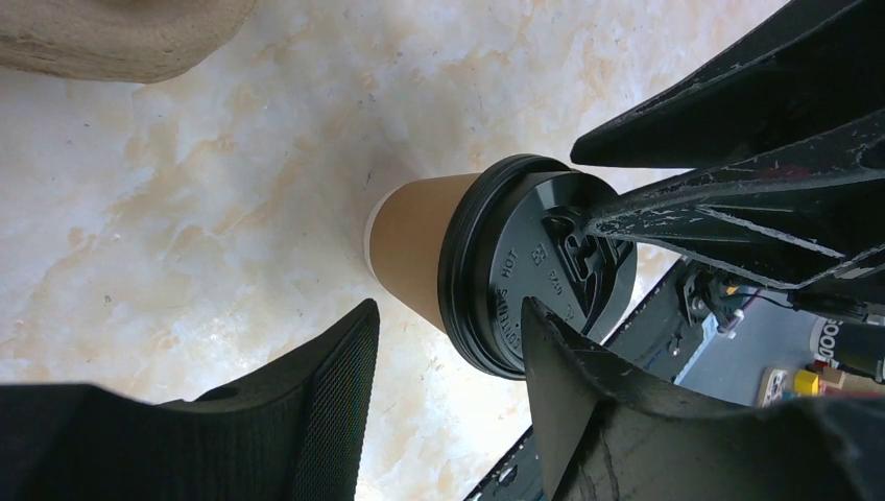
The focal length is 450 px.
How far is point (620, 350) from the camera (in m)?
0.404
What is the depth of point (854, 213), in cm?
13.3
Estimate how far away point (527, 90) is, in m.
0.287
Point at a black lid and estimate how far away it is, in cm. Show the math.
Location: (521, 253)
Edges: (492, 373), (577, 172)
Apparent size = √((577 - 492)² + (373 - 172)²) = 218 px
Physical size ≈ 7.6 cm
Distance = focal length · physical size / apparent size = 450 · 7.6 / 218 = 15.7 cm
